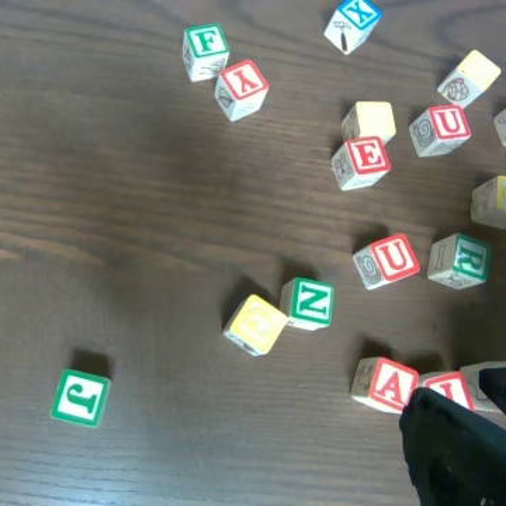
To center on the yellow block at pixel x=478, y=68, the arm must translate right.
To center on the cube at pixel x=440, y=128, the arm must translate right.
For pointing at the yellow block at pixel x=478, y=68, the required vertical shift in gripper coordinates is up.
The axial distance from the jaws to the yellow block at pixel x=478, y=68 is 34.3 cm.
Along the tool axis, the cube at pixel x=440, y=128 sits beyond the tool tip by 30.1 cm.
